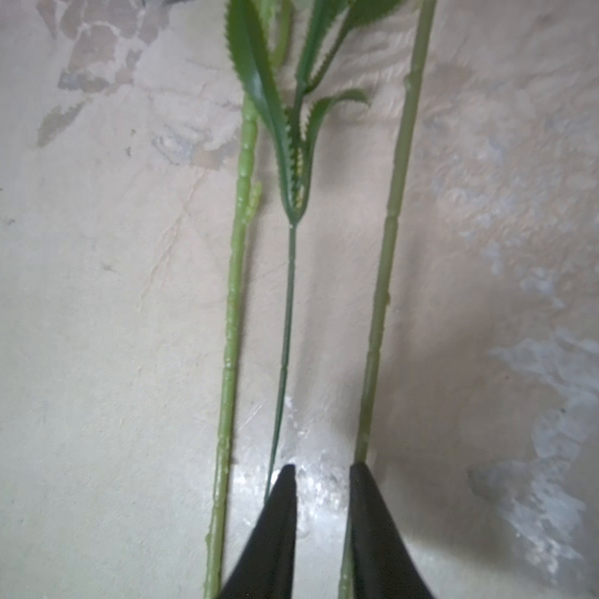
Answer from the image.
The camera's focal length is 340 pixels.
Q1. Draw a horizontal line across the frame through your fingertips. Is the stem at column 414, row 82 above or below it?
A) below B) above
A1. B

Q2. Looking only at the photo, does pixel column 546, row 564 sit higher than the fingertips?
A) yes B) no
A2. B

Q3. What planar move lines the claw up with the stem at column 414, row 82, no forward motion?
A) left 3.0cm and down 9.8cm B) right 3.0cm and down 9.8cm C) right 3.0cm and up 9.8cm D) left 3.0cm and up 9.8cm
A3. C

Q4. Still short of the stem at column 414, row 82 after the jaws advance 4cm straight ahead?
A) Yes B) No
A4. A

